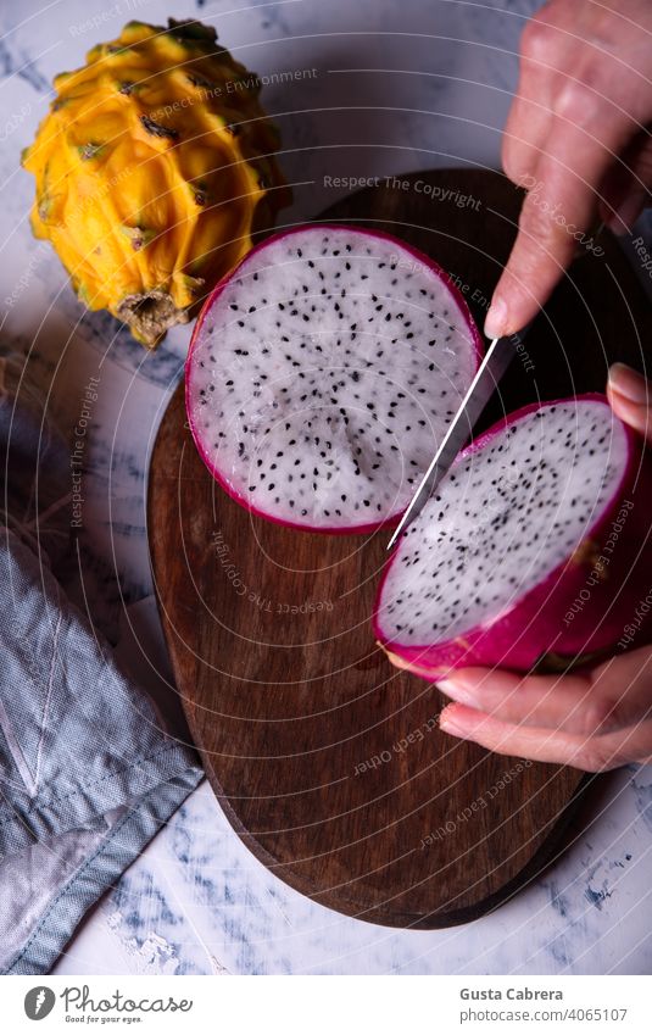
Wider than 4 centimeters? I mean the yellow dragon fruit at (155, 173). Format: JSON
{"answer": true}
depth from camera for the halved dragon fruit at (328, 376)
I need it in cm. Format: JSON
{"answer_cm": 50.5}
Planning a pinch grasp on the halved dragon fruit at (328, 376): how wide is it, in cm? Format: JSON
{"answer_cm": 9.3}
